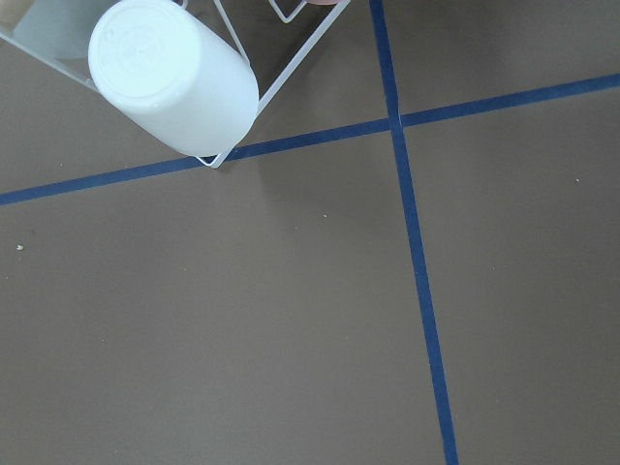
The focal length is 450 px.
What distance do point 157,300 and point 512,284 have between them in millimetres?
288

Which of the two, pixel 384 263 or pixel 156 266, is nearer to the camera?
pixel 384 263

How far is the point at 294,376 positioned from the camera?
0.368 meters

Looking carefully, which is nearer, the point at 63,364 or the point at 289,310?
the point at 289,310

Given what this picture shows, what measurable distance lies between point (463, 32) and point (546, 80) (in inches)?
2.88

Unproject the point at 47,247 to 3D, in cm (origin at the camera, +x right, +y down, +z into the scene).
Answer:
(-23.2, 1.1, 39.7)

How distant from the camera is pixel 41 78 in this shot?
39.7cm

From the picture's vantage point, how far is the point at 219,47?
236mm

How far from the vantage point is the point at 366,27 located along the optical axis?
14.13 inches

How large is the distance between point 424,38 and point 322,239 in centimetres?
17.8

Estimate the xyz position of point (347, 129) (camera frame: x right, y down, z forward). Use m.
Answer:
(0.029, -0.085, 0.361)

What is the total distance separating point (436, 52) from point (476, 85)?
0.040m

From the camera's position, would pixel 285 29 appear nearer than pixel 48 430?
Yes

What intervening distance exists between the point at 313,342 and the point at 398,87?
0.215 m

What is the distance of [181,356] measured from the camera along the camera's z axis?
0.381 meters

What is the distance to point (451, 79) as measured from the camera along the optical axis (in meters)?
0.350

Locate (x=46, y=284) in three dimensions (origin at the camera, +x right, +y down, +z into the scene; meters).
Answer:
(-0.234, 0.043, 0.397)

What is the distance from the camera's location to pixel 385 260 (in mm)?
358

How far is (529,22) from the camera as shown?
34.2 cm

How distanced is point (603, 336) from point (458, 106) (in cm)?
20.5

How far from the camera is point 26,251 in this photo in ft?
1.311
